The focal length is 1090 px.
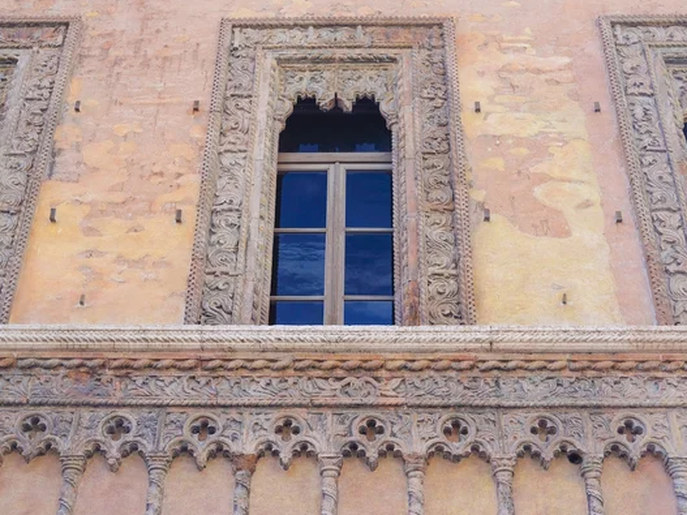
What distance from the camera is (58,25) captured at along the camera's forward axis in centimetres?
693

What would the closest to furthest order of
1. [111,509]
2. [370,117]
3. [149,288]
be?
[111,509] → [149,288] → [370,117]

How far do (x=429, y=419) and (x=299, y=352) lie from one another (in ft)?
2.22

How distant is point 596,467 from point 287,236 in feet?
7.23

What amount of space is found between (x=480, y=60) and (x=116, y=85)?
2.21m

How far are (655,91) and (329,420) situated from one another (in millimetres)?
2949

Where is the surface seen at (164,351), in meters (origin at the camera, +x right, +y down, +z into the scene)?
(-0.84, 0.44, 5.13)

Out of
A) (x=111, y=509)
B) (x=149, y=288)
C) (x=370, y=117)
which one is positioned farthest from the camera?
(x=370, y=117)

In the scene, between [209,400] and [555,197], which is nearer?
[209,400]

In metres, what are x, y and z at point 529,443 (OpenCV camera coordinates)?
(0.83, 0.83, 4.88)

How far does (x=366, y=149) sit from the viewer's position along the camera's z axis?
21.7 feet

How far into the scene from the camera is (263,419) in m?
4.97

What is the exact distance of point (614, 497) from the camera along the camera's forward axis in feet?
15.7

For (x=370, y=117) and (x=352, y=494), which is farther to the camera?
(x=370, y=117)

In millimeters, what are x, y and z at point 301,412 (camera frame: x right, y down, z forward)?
(-190, 706, 4983)

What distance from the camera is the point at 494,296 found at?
18.6ft

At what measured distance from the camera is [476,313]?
18.3 ft

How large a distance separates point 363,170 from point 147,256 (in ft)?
4.65

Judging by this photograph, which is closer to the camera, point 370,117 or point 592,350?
point 592,350

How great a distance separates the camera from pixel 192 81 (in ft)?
21.7

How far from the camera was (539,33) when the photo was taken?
6820 mm

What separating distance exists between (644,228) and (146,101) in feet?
9.71

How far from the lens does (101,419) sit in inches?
197
